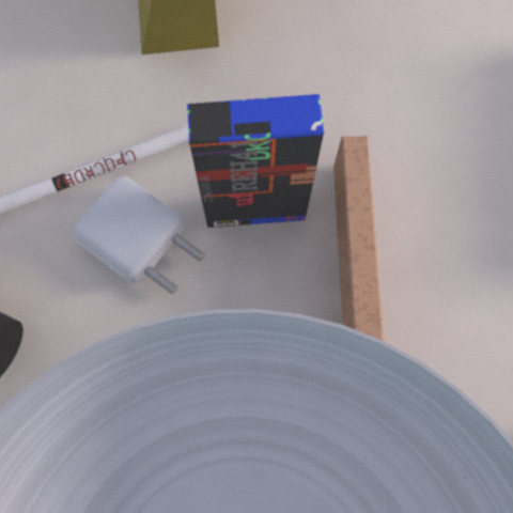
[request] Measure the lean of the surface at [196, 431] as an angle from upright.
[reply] 46°
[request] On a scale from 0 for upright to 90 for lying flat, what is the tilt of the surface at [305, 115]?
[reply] 90°
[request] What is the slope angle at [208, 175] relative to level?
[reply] 90°
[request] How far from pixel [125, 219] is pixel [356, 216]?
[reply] 0.100 m
